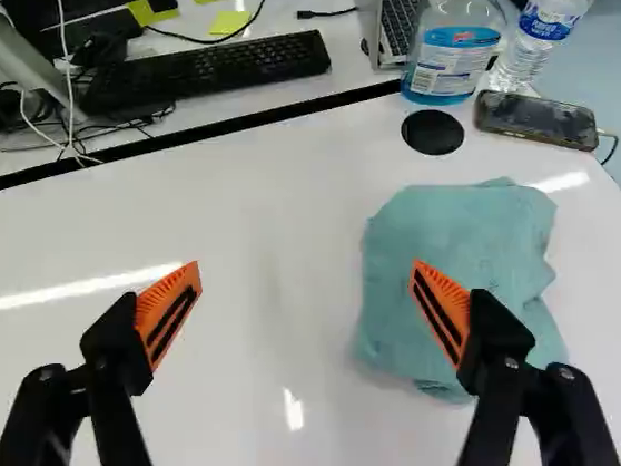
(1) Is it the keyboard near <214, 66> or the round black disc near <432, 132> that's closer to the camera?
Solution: Going with the round black disc.
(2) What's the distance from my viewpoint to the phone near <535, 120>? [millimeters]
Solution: It's 382 mm away.
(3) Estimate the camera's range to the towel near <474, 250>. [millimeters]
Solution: I'd estimate 276 mm.
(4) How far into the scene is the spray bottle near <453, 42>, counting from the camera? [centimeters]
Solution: Roughly 33.7 cm.
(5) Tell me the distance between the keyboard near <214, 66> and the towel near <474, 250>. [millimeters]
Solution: roughly 494 mm
